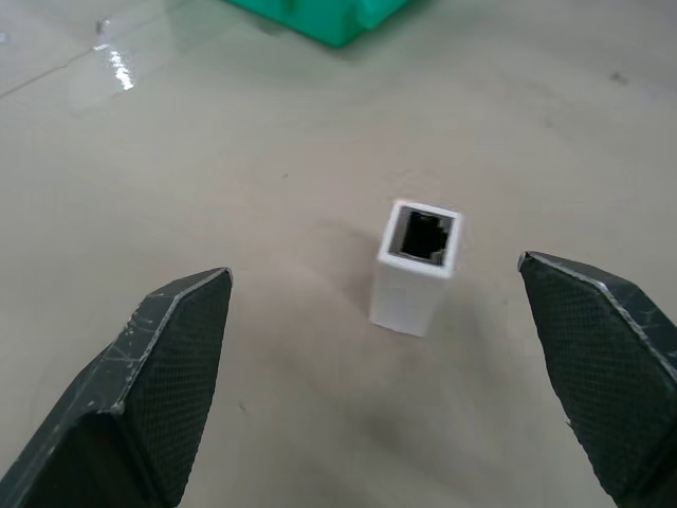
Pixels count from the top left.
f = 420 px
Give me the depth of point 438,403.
~107 mm
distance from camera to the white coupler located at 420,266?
~96 mm
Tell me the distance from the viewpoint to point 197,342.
~78 mm
